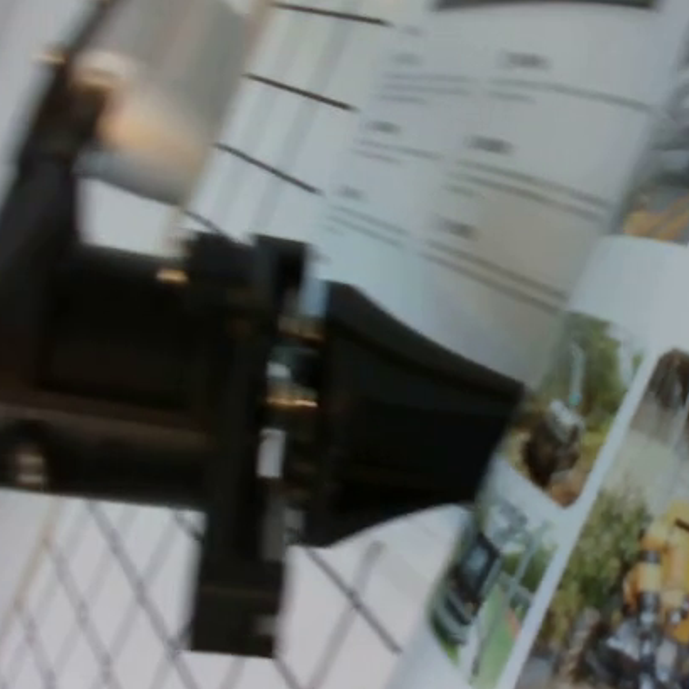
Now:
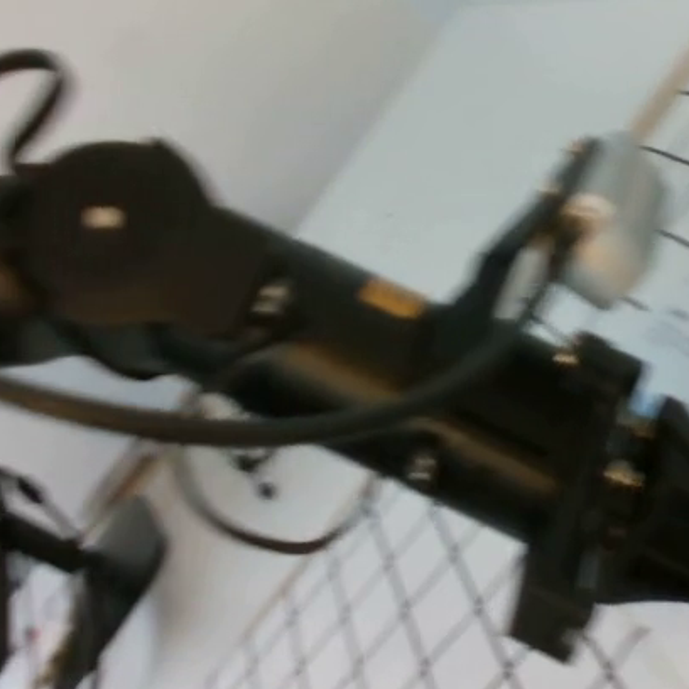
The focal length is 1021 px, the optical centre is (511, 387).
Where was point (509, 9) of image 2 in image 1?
out of view
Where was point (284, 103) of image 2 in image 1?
out of view
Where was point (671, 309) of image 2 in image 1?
[341, 189]
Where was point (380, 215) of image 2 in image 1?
hidden
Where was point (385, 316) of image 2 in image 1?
moved
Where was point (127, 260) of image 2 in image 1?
moved
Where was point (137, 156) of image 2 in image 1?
moved
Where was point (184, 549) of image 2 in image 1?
out of view
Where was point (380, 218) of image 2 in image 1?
hidden
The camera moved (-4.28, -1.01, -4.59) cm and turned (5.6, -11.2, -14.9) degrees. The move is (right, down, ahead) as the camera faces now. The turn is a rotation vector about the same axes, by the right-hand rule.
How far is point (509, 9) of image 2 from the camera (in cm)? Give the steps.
In image 1: out of view, so can't triangulate
Estimated depth ≈ 94.1 cm
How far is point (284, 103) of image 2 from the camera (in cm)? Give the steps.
In image 1: out of view, so can't triangulate
Estimated depth ≈ 105.6 cm
